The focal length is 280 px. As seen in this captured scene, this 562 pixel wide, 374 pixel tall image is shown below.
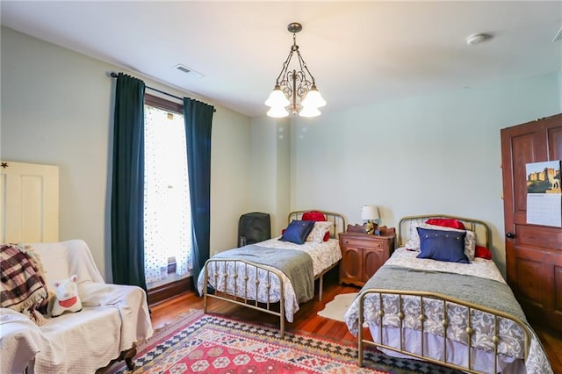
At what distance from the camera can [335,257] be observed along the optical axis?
3.82 meters

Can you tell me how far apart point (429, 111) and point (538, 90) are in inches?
43.4

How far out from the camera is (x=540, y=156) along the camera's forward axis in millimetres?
2633

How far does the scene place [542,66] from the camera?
9.52ft

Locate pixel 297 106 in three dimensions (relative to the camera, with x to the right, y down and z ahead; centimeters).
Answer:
(14, -67, 231)

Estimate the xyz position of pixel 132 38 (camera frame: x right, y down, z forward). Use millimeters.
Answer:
(-1272, -1272, 2365)

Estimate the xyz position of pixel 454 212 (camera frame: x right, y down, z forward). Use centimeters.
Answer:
(227, 33, 362)

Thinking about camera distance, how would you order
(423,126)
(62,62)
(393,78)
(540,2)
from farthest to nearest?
(423,126) → (393,78) → (62,62) → (540,2)

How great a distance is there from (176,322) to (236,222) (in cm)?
190

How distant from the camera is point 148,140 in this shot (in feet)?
10.6

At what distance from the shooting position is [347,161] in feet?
14.4

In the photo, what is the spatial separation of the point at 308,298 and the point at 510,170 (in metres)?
2.51

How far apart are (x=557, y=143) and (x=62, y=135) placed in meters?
4.49

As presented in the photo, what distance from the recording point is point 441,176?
3.72m

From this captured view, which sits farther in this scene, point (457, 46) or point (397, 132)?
point (397, 132)

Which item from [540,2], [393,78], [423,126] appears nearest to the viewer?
[540,2]

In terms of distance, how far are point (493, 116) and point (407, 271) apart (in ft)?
7.74

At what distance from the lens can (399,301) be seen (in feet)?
6.59

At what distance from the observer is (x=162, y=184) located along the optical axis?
3373 millimetres

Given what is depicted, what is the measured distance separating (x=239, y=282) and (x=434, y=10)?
9.38ft

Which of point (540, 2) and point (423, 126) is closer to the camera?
point (540, 2)

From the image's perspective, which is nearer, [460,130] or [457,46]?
[457,46]

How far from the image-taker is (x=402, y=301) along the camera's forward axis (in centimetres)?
201
